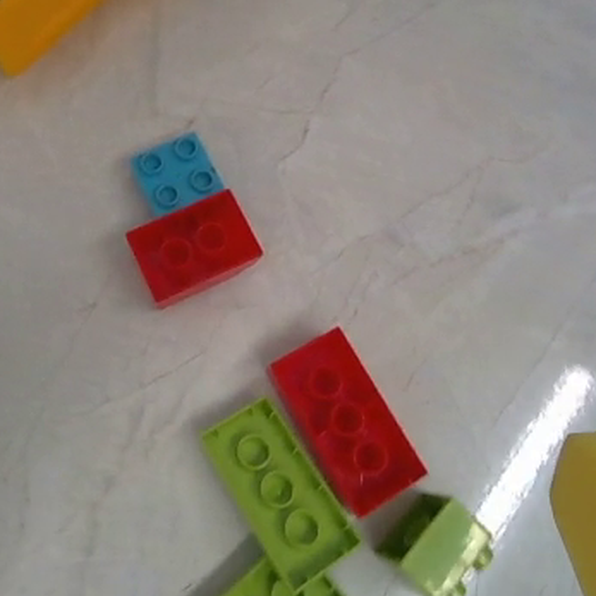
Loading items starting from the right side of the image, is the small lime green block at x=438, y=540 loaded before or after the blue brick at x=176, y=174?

before

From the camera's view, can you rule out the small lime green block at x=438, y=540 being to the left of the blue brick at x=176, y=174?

yes

